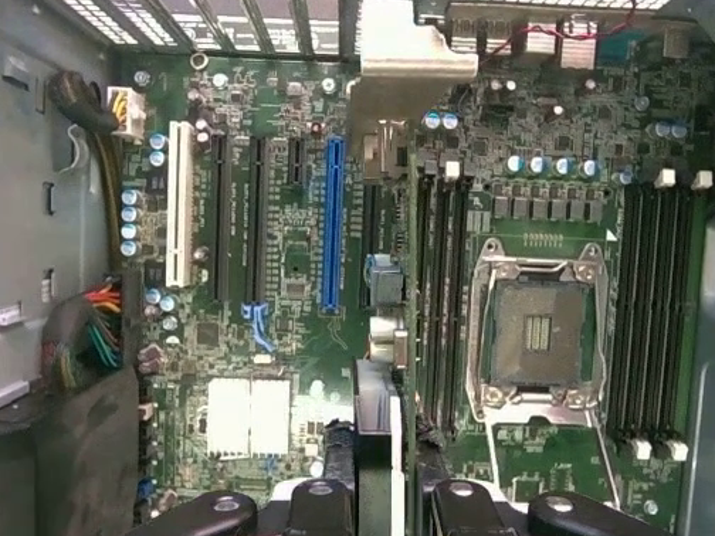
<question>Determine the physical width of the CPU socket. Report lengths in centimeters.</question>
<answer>Approx. 7.4 centimeters.</answer>
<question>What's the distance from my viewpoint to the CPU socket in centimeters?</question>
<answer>Approx. 31.0 centimeters.</answer>
